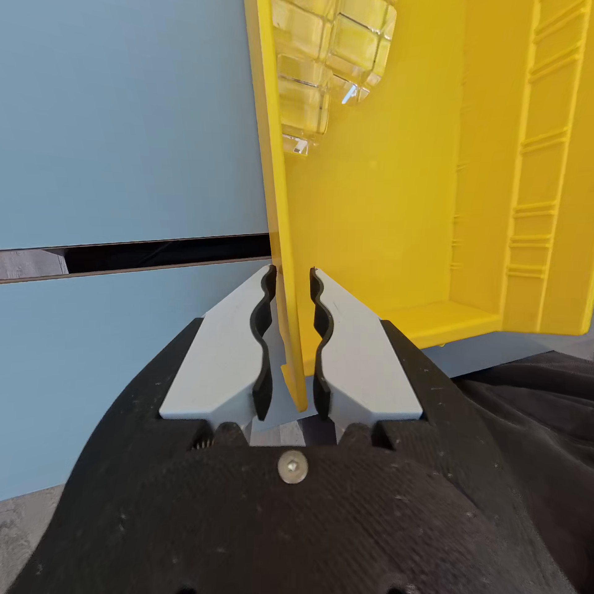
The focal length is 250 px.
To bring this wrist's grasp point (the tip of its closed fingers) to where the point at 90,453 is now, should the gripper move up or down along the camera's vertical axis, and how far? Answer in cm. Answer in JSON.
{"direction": "down", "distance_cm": 4.9}

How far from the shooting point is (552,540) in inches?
6.58

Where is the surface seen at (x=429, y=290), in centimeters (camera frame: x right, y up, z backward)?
(13.6, 0.7, -25.5)

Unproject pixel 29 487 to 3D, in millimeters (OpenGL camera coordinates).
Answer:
(-201, -143, -187)

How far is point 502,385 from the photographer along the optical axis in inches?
11.30

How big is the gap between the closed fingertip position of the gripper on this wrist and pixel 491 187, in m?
0.193

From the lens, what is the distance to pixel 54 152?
15.3 cm

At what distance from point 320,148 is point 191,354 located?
0.607 ft

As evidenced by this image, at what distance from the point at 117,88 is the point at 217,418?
0.207m

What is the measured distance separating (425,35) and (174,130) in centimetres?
21.4

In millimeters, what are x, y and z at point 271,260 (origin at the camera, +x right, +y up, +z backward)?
(-21, 30, -206)

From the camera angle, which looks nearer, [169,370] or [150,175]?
[169,370]

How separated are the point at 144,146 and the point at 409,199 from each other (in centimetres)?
21.4

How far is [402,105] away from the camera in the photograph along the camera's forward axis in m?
0.208

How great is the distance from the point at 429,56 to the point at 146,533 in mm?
320

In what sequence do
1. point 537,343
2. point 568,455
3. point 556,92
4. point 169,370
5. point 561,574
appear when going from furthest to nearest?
point 537,343 > point 568,455 > point 556,92 > point 169,370 > point 561,574

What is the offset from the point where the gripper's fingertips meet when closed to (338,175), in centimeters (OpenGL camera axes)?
(3.4, 8.5, -5.1)

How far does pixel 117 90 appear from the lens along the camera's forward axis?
15.6 cm

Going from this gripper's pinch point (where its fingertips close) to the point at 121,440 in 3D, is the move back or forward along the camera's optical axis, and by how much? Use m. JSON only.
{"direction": "back", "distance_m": 0.095}

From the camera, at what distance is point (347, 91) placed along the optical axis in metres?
0.178

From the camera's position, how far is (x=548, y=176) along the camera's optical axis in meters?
0.179

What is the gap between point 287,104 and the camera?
15.7 centimetres

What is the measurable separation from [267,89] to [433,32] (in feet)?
0.700

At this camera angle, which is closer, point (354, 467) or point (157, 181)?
point (354, 467)

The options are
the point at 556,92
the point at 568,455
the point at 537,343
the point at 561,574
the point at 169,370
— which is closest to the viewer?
the point at 561,574

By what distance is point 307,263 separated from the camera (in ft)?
0.694

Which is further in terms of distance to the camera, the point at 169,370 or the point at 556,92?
the point at 556,92
